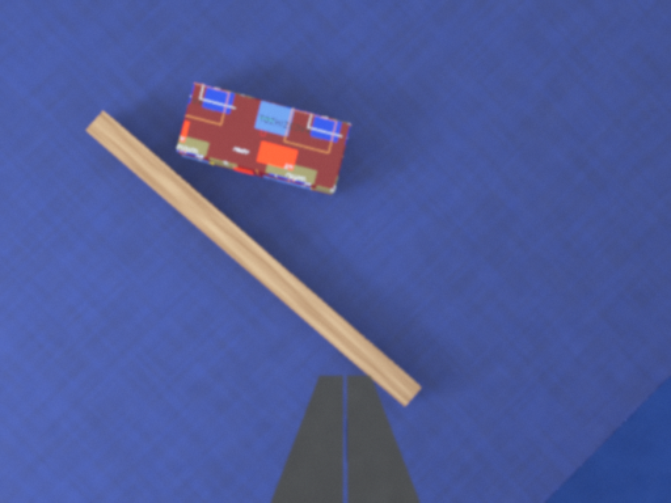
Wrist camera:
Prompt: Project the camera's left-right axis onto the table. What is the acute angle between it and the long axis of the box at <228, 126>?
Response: 14 degrees

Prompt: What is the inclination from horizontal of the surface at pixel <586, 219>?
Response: 0 degrees

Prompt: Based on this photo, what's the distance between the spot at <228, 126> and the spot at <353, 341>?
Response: 15.8 cm

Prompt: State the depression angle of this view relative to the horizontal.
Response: 86 degrees

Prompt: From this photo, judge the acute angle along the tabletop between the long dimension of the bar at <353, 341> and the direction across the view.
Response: 41 degrees

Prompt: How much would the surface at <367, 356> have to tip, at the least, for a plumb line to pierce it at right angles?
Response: 0 degrees

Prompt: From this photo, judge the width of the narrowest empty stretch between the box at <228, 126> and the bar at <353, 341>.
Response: 1.2 cm

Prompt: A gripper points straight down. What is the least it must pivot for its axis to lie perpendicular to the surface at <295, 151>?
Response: 0 degrees

